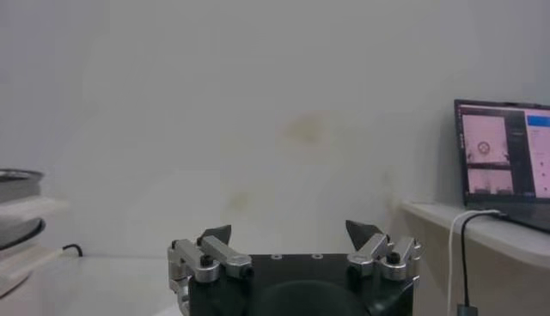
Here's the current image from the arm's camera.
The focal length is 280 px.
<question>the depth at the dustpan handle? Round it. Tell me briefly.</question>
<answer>I don't see any dustpan handle in this image.</answer>
